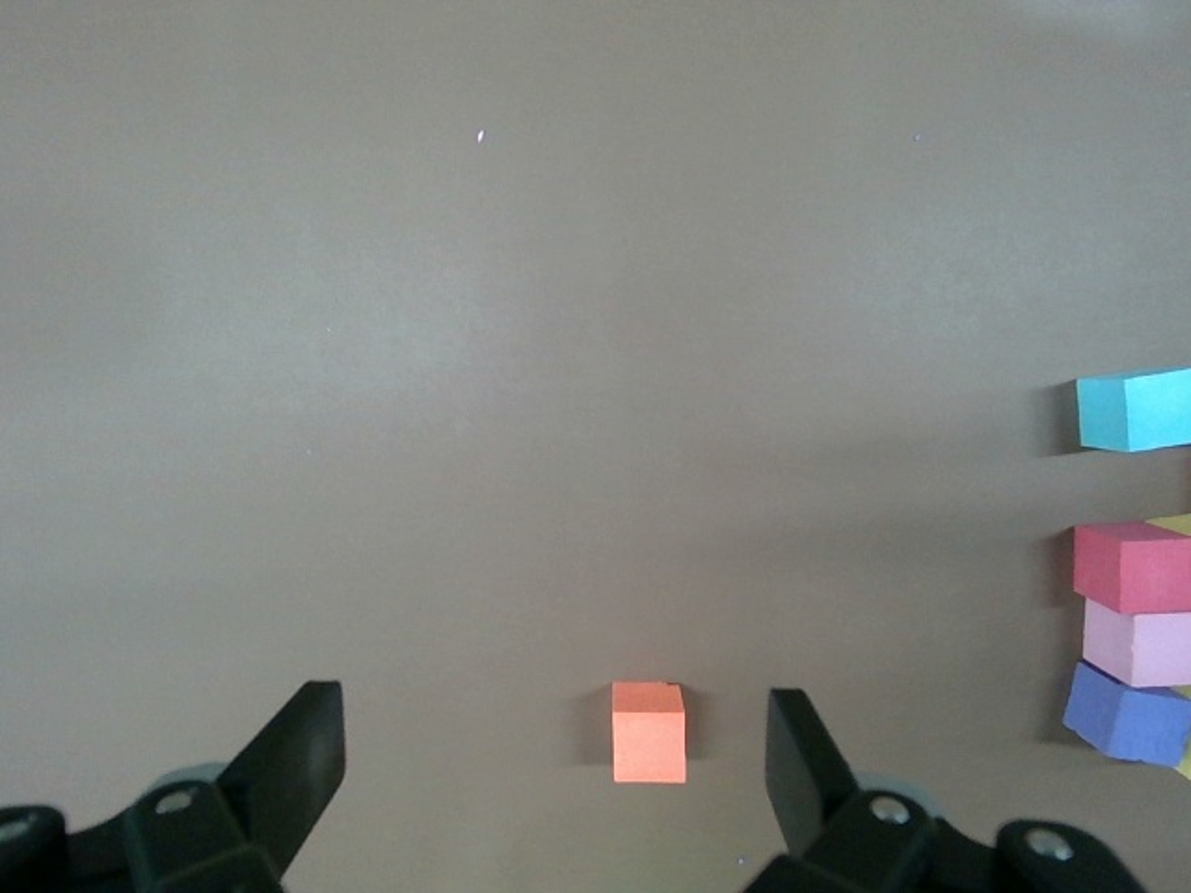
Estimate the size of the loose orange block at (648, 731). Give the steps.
Actual size: about 8.2 cm
Opposite edges: (648, 681), (648, 782)
Apparent size = 782 - 681 = 101 px
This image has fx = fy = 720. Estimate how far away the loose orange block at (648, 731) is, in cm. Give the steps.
Depth = focal length * actual size / apparent size = 720 * 8.2 / 101 = 58.5 cm
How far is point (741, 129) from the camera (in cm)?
59.5
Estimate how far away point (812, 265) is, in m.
0.607
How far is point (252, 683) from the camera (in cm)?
65.3
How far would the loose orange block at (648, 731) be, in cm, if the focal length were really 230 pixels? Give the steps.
Depth = focal length * actual size / apparent size = 230 * 8.2 / 101 = 18.7 cm
